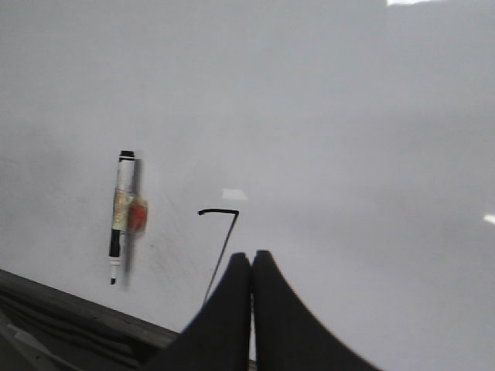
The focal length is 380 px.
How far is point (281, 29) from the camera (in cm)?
33.0
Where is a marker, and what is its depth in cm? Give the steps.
Location: (124, 196)
Edges: (114, 284), (129, 150)
Span in the image = √((129 − 114)² + (284 − 150)²) = 135 px
Physical span ≈ 13.8 cm
Depth = focal length × physical span / span in the image = 380 × 13.8 / 135 = 38.8 cm
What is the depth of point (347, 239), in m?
0.30
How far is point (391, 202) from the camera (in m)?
0.28
